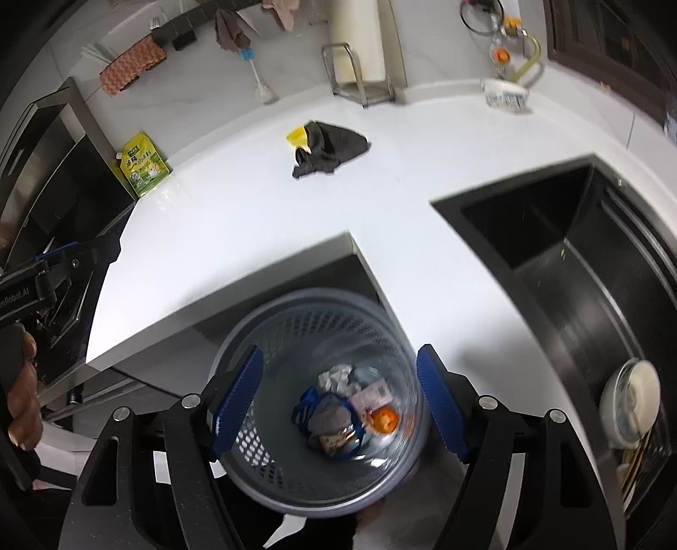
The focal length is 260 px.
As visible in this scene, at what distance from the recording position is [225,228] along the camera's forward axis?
0.331 metres

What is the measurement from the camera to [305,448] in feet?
1.283

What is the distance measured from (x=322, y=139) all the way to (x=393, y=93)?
11.70 inches

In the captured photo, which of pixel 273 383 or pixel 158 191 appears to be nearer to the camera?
pixel 273 383

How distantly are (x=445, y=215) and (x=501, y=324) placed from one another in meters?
0.131

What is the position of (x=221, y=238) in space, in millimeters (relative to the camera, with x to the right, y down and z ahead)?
(-159, -68, 320)

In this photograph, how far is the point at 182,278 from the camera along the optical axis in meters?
0.298

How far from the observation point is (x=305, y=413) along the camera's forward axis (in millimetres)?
425

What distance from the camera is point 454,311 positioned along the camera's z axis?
19.5 centimetres

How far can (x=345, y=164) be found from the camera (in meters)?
0.347

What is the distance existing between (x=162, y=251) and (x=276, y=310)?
0.751 feet

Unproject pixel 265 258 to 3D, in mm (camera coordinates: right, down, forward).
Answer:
(-83, -33, 277)

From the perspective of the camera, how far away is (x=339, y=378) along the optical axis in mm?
477

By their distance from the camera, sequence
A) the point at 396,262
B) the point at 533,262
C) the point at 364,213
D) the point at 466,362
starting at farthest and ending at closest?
1. the point at 533,262
2. the point at 364,213
3. the point at 396,262
4. the point at 466,362

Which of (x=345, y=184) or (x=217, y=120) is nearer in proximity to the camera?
(x=345, y=184)

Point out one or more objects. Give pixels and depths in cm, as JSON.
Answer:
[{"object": "perforated basket", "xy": [296, 330], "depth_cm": 37.0}]

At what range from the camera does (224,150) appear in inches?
21.11

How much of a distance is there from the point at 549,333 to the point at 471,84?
624 mm
